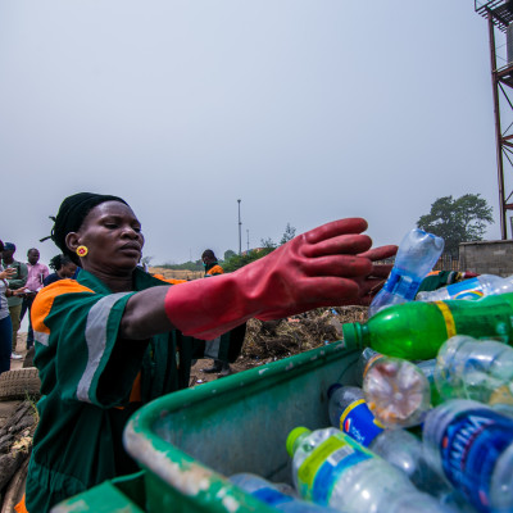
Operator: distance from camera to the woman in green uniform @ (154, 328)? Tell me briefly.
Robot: The woman in green uniform @ (154, 328) lies at roughly 33.9 inches from the camera.
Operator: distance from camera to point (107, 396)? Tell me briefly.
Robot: Point (107, 396) lies at roughly 34.2 inches from the camera.
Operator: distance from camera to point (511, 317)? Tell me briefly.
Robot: Point (511, 317) lies at roughly 34.6 inches from the camera.
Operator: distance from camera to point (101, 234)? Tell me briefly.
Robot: Point (101, 234) lies at roughly 45.7 inches from the camera.
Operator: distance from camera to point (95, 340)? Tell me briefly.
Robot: Point (95, 340) lies at roughly 33.6 inches from the camera.
